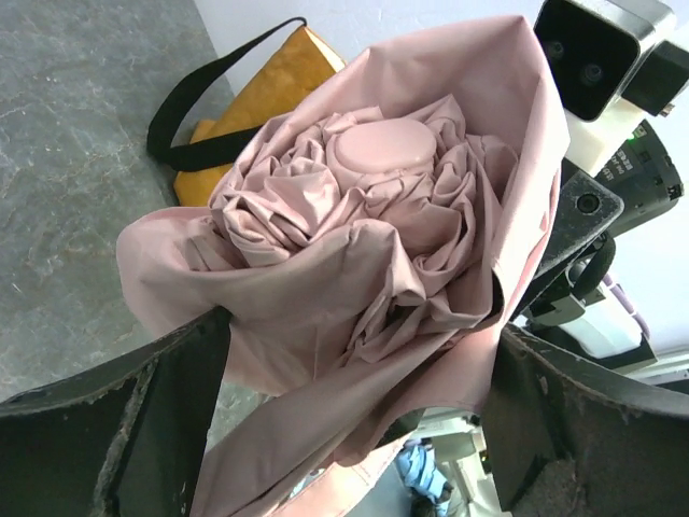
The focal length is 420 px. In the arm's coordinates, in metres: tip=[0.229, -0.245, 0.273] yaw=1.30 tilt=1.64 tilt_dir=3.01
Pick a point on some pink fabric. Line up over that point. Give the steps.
Pink fabric: pixel (352, 277)
Spot straight below the gripper: left of the picture
Offset right in the picture ≈ -0.040 m (measured parallel to the ground, though from here the point appears right of the landing spot)
Offset up in the picture ≈ -0.029 m
Picture right, in the arm's axes = (cos(yaw), sin(yaw)) = (cos(1.30), sin(1.30)) = (0.267, 0.964)
Picture up, in the arm's axes = (-sin(yaw), cos(yaw)) = (-0.964, 0.267)
Move = offset right × picture right + offset up × picture up = -0.040 × (0.267, 0.964) + (-0.029) × (-0.964, 0.267) = (0.017, -0.046) m
Target = tip + move = (0.229, -0.245) + (0.017, -0.046) = (0.246, -0.291) m
Length of the move = √(0.017² + (-0.046)²) = 0.049 m
Already lined up (within 0.02 m)? 0.049 ≥ 0.02, so no
